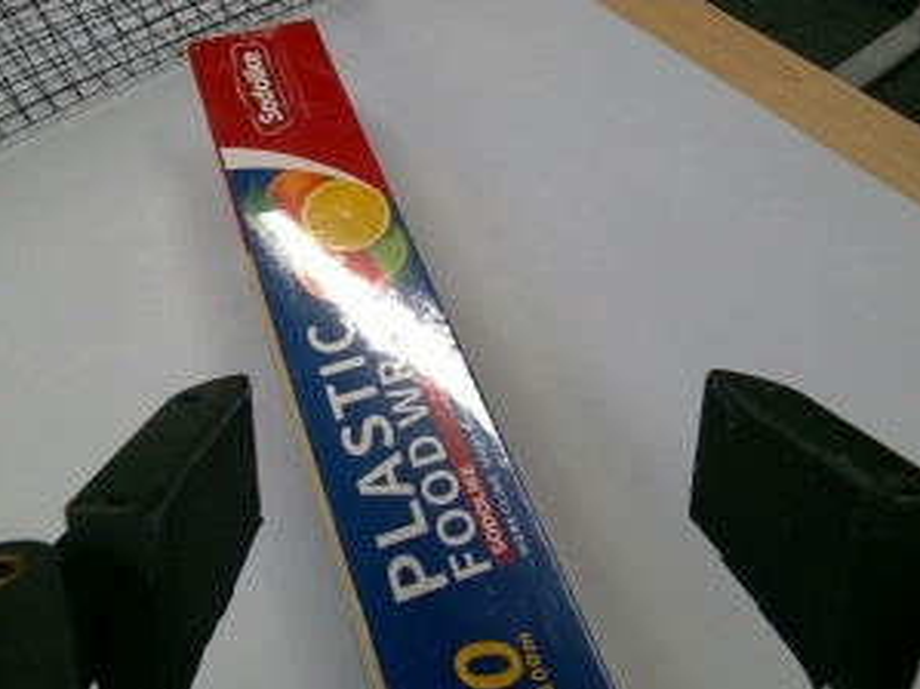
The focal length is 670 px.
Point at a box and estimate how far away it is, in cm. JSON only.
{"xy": [478, 644], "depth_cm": 15.6}
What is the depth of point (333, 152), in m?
0.230
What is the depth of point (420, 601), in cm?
16.1
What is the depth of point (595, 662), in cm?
15.4
